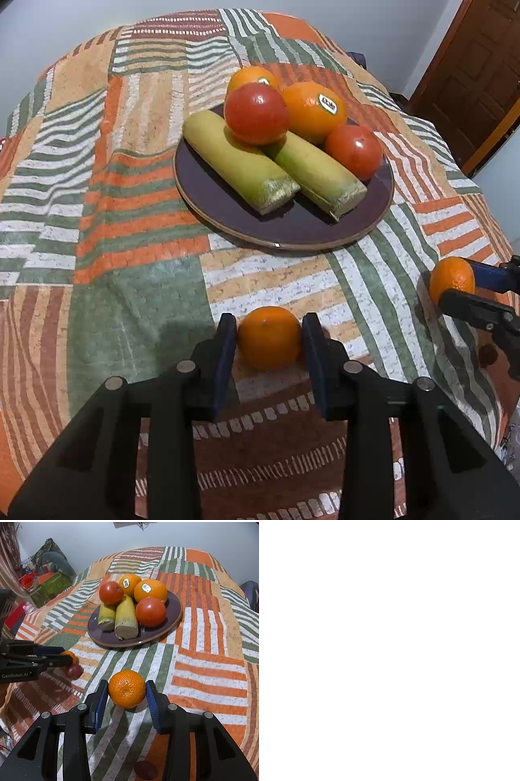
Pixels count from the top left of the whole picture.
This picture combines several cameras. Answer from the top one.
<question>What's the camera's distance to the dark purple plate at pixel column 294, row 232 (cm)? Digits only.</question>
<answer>17.0</answer>
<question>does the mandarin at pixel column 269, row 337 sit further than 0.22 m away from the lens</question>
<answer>No.</answer>
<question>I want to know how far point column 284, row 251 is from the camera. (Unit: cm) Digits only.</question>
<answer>16.8</answer>
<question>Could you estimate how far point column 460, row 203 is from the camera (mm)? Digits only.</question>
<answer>221</answer>
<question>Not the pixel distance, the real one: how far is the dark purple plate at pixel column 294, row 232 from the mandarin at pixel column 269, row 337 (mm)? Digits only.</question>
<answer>83</answer>
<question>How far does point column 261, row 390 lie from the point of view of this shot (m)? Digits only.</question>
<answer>0.123</answer>
